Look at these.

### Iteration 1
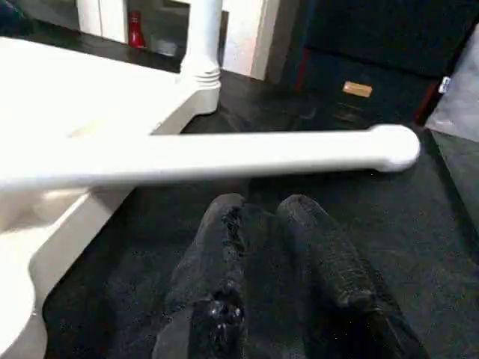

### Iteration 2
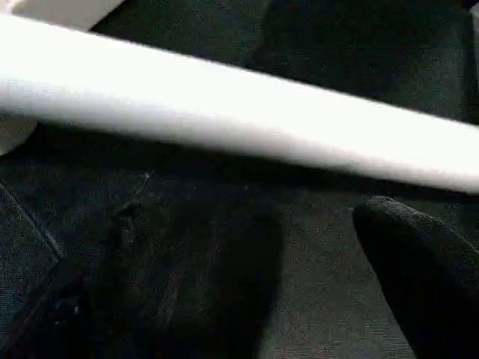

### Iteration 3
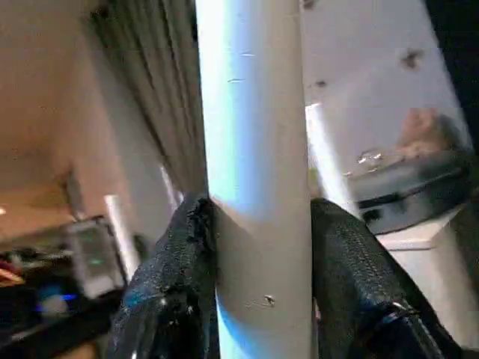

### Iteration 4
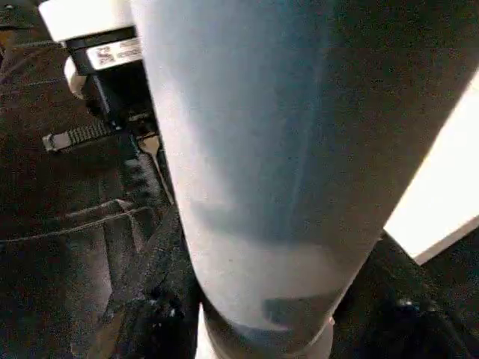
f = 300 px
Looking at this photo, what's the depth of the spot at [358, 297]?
78 millimeters
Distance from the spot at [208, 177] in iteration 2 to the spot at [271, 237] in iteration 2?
41 millimeters
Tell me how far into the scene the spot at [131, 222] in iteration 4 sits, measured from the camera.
199 millimeters
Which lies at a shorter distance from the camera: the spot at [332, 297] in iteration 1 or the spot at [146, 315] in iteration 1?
The spot at [332, 297] in iteration 1
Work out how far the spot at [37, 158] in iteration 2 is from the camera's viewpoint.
123 millimeters
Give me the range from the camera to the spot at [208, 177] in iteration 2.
143 millimeters
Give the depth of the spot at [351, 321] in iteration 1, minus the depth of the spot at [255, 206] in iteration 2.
-71 millimeters
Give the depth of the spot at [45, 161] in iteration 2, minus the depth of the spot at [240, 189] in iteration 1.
-115 millimeters
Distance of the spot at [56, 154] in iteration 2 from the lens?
126 millimeters
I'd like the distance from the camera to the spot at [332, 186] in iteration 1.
272 millimeters
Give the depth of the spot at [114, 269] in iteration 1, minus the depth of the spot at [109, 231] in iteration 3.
-1508 millimeters
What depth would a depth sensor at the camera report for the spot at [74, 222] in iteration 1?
157 millimeters
